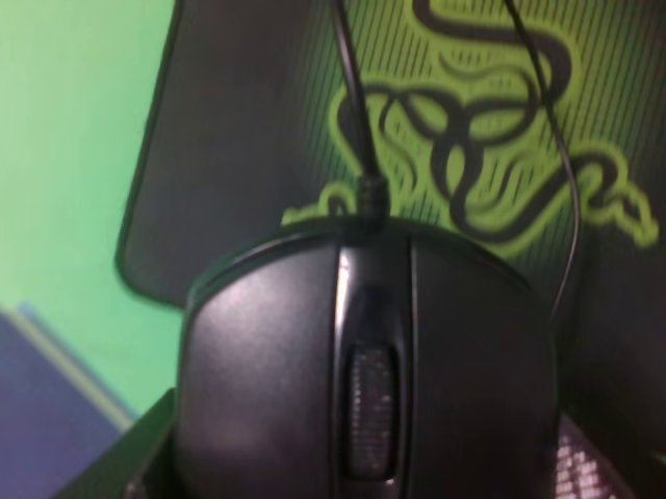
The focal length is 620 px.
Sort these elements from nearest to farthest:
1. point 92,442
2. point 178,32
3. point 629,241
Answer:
point 92,442 → point 629,241 → point 178,32

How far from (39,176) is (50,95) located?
38 millimetres

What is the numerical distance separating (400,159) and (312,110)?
1.72 inches

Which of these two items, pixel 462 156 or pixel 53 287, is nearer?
pixel 462 156

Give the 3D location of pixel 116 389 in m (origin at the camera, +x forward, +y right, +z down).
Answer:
(0.288, -0.098, 0.062)

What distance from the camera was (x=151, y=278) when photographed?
28.5 cm

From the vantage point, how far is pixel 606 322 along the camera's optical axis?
0.836ft

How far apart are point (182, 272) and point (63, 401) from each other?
81mm

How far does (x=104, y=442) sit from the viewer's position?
9.7 cm

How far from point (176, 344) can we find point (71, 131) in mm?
109

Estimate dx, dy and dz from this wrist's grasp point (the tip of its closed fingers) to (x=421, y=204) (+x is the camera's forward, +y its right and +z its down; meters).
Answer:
(0.147, 0.034, -0.052)

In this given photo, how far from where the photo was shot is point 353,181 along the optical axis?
271mm

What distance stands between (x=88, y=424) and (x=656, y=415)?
85 mm

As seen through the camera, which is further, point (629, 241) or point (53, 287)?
point (53, 287)

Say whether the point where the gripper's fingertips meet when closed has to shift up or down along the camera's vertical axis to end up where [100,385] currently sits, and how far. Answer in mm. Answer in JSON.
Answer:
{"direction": "down", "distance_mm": 29}

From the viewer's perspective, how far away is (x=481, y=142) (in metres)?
0.263

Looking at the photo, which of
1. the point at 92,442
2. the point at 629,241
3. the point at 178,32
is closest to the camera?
the point at 92,442

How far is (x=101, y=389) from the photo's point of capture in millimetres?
289

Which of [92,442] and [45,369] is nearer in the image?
[92,442]

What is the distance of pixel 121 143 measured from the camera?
0.939 feet

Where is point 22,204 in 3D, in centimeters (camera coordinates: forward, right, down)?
(29.3, -14.3, -2.3)

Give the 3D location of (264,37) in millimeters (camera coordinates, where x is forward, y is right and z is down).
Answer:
(276, -29, -94)

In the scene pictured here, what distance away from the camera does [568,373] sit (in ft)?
0.846

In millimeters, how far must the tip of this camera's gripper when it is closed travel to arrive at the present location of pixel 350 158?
168

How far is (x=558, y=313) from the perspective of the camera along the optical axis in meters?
0.258

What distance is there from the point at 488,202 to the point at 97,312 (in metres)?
0.181

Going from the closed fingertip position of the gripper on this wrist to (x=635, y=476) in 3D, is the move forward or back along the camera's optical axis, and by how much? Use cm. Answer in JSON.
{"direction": "back", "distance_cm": 1.9}
